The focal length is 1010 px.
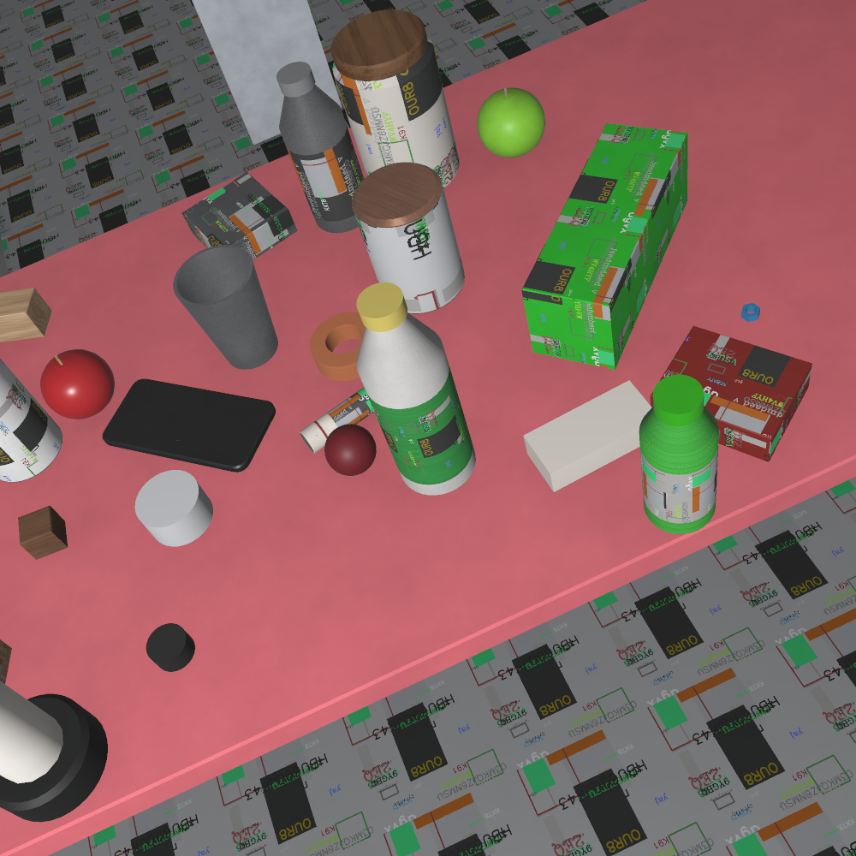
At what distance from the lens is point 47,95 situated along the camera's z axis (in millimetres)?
2557

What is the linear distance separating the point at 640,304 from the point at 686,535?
21.0 centimetres

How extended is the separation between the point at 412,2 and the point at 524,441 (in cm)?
199.3

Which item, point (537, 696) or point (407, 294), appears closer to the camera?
point (407, 294)

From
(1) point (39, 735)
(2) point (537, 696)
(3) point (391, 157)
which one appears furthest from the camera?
(2) point (537, 696)

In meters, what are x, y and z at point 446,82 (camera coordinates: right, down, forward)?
(0.041, -0.770, 2.246)

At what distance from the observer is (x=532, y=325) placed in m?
0.788

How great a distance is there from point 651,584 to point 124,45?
6.629 ft

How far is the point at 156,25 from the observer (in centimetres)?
264.8

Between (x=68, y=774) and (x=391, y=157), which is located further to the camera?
(x=391, y=157)

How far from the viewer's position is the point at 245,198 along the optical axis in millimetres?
962

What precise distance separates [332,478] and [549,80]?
49.4 centimetres

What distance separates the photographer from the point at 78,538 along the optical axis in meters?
0.802

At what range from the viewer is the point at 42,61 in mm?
2661

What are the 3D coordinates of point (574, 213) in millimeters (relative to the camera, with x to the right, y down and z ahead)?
(115, -169, 793)

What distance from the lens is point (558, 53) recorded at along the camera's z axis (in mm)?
1040

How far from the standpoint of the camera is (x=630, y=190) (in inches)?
31.29

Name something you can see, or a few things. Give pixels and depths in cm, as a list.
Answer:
- block (588, 436): 73.0 cm
- ball (350, 449): 75.3 cm
